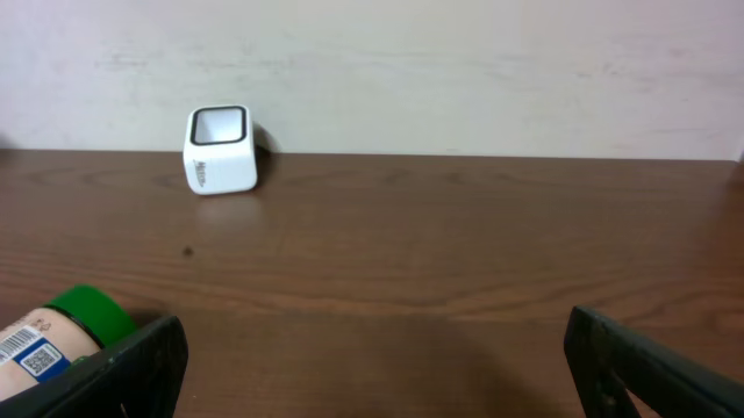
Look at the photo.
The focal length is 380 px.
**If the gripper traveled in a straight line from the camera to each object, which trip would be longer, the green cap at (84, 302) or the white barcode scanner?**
the white barcode scanner

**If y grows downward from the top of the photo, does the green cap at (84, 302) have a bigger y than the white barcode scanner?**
yes

